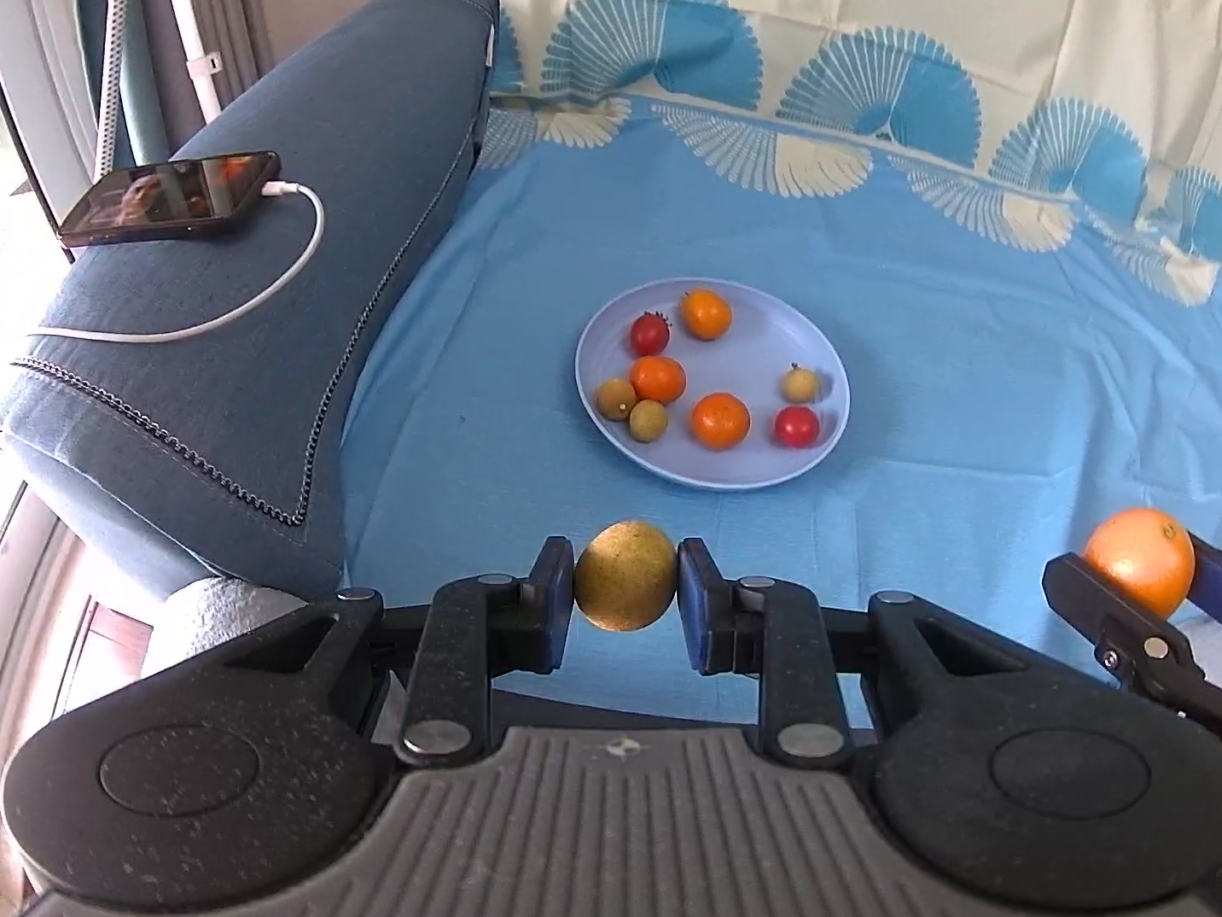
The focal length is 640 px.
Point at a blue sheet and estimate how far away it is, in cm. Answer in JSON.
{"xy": [1027, 396], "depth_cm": 48.5}
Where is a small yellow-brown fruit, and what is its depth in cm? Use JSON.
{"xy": [625, 574], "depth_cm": 12.5}
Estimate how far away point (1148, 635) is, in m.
0.11
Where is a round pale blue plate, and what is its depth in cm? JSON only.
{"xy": [766, 339], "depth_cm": 49.6}
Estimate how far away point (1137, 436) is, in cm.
45.6
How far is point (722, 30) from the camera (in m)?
0.64
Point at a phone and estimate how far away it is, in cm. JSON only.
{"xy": [207, 196], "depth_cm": 30.6}
